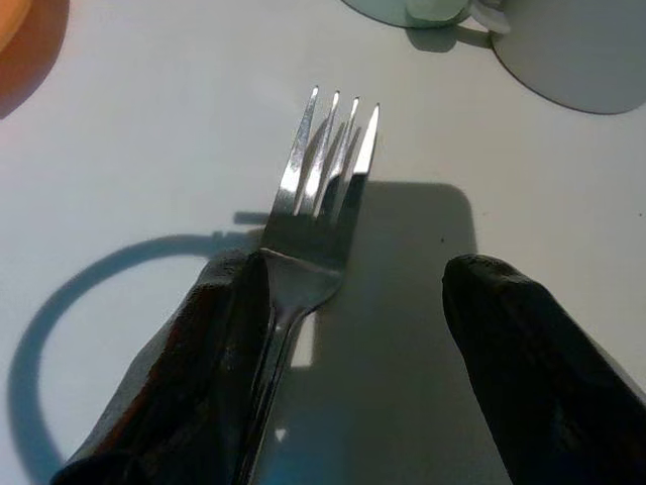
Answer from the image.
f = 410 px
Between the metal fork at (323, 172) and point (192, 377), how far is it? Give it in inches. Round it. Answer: 3 inches
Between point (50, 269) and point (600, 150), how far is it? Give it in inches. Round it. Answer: 8 inches
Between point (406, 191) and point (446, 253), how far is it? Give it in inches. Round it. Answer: 1 inch
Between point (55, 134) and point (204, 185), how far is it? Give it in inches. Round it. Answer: 2 inches
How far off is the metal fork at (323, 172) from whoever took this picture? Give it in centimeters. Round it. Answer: 14 centimeters
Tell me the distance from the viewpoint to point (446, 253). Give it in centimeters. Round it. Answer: 13 centimeters
